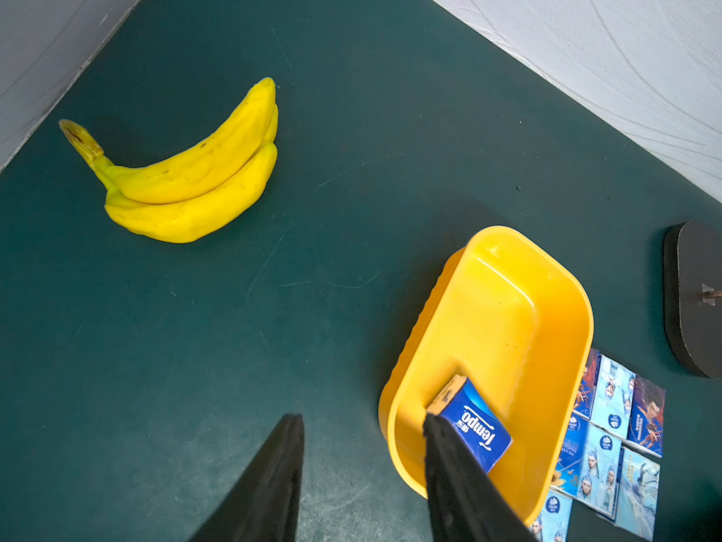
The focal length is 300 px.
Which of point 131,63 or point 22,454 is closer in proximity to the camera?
point 22,454

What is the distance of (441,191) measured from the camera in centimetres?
36.5

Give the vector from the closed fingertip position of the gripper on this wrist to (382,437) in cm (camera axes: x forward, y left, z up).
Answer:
(20.7, -2.0, -10.5)

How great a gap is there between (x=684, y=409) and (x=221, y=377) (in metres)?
0.577

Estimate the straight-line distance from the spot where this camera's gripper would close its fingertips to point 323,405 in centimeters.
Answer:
21.5

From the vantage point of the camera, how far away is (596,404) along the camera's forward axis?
1.127 feet

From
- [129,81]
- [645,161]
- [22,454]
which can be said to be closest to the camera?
[22,454]

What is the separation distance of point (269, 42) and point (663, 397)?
0.615 m

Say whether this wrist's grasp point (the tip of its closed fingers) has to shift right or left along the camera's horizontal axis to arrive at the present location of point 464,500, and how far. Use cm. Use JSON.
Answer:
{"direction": "right", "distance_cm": 2.1}

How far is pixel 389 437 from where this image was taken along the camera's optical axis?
24.2 centimetres

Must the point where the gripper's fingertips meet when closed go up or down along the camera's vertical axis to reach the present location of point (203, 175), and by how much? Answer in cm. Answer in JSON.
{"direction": "up", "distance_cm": 12.1}

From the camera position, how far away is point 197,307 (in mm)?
283

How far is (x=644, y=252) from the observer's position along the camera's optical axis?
0.433m

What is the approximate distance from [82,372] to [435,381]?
31.7 cm

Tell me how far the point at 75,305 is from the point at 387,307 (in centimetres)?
27.8

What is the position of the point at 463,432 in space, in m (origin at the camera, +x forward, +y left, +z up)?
(0.294, -0.099, -0.145)

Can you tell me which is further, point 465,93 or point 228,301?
point 465,93

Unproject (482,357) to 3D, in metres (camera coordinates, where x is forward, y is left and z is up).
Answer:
(0.338, -0.136, -0.090)

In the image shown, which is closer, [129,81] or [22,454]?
[22,454]

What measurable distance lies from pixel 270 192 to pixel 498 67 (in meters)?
0.364

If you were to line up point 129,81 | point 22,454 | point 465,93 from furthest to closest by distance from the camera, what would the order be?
1. point 465,93
2. point 129,81
3. point 22,454

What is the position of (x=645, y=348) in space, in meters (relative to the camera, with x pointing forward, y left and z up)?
(0.403, -0.383, -0.097)

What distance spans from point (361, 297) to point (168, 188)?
193mm

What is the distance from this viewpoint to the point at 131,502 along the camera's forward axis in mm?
250

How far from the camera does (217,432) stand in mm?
271

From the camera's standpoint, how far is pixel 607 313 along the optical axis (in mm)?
396

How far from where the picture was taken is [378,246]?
33.5 centimetres
